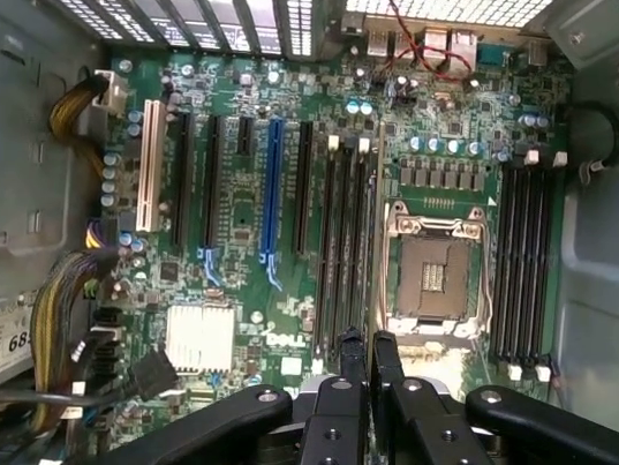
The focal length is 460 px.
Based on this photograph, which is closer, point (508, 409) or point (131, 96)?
point (508, 409)

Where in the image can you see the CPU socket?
(436, 274)

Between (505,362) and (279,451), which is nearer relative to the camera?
(279,451)

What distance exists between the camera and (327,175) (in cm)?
31.0

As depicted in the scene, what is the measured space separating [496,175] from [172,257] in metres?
0.232

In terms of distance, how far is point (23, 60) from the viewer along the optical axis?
23.2 centimetres

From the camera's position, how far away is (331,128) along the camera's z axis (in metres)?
0.311

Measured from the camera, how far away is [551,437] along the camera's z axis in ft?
0.286

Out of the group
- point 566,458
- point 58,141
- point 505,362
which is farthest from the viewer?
point 505,362

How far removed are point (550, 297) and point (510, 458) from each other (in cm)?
25.2

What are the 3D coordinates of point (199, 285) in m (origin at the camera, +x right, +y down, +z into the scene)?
(-0.075, 0.036, 0.315)

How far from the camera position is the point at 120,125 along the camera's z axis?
12.18 inches

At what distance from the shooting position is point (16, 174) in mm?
235

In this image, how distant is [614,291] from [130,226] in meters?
0.307

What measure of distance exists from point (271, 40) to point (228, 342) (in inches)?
7.78

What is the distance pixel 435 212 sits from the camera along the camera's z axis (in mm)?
314

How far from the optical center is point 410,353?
1.041 ft

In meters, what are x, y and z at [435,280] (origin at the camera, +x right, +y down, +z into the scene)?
(0.088, 0.034, 0.314)
